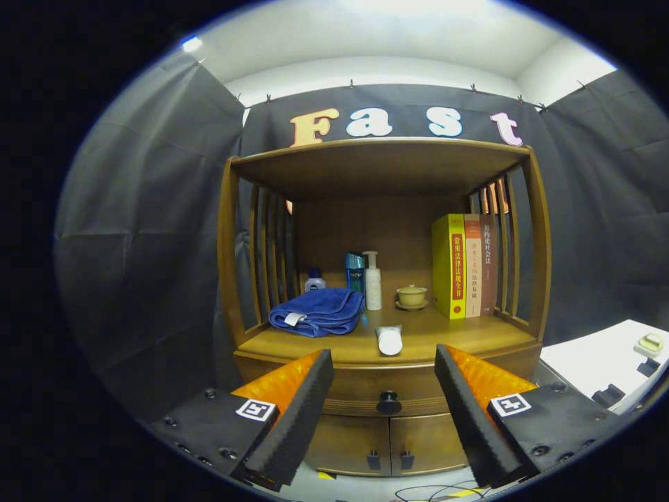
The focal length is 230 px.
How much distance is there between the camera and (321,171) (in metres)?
0.472

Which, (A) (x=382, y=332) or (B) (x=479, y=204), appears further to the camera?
(B) (x=479, y=204)

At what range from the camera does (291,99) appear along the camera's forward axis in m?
1.050

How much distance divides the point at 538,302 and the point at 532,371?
150mm

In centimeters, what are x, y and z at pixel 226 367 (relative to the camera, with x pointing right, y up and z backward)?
(-52.5, -57.0, -81.3)

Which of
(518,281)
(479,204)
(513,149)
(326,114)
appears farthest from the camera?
(326,114)

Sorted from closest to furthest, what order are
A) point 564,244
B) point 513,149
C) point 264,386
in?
1. point 264,386
2. point 513,149
3. point 564,244

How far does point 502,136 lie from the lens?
77.2 centimetres

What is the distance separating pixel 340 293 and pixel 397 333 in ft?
0.640

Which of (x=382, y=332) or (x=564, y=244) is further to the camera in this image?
(x=564, y=244)

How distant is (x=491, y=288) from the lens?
432mm

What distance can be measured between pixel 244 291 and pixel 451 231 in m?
0.884

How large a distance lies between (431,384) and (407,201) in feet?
1.871

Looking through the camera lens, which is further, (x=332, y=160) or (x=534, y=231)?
(x=332, y=160)

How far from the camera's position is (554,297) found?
0.639m

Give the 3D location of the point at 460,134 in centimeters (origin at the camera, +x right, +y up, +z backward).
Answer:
(55.2, 65.0, -82.6)

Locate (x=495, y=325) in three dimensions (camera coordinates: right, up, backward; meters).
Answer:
(0.321, -0.177, -0.355)

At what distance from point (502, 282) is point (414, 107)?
41.01 inches

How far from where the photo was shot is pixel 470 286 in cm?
44.5

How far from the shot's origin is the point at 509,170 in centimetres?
36.3

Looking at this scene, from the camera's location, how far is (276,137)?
3.408 ft

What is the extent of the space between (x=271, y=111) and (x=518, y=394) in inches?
59.73

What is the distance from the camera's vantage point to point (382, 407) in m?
0.245
